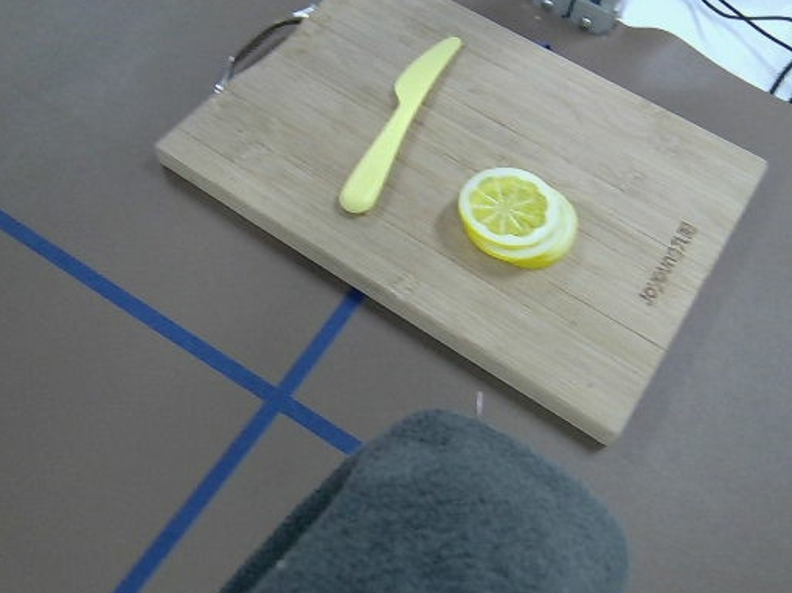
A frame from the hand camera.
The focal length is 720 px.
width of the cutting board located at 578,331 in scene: 31.9 cm
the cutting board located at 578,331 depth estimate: 40.9 cm
